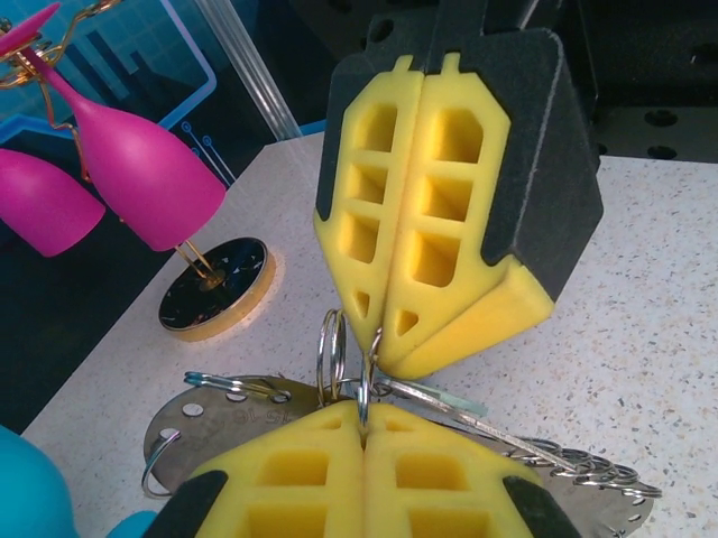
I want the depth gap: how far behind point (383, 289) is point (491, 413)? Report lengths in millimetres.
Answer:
200mm
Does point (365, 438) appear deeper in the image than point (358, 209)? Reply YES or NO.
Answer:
NO
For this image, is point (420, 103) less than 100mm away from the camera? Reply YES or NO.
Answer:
YES
